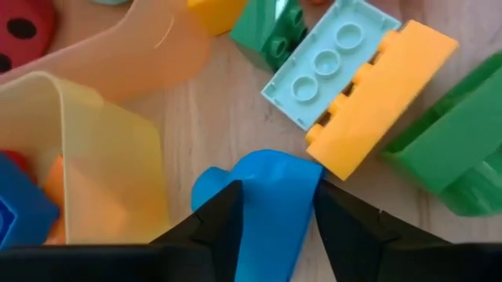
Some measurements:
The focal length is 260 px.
> What's the actual width across the yellow brick @ (416, 49)? A rough figure will do.
22 millimeters.
> What distance is there between the light-blue brick @ (339, 46) and the green brick @ (269, 31)? A rough figure will do.
32 millimeters.
> How far is the light-blue brick @ (339, 46) from me, looking through this camera? A rough figure will do.
115 millimeters.
